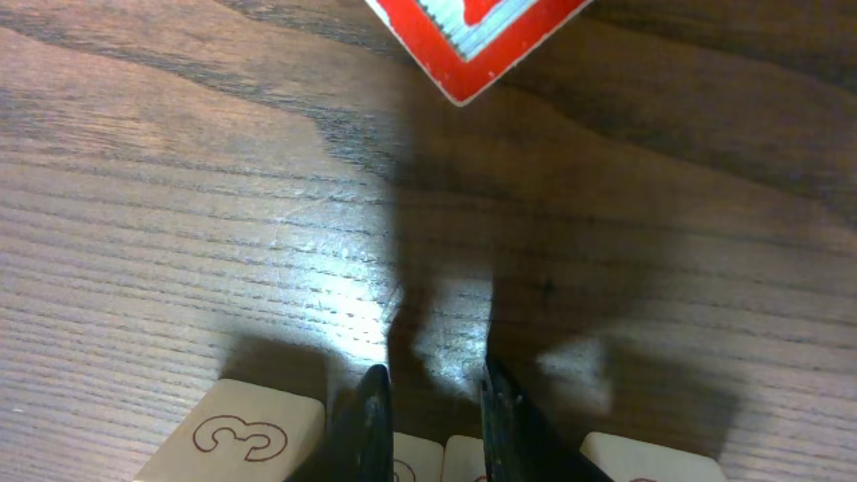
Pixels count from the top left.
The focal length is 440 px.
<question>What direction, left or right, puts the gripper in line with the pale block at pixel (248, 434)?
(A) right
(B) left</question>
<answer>(B) left</answer>
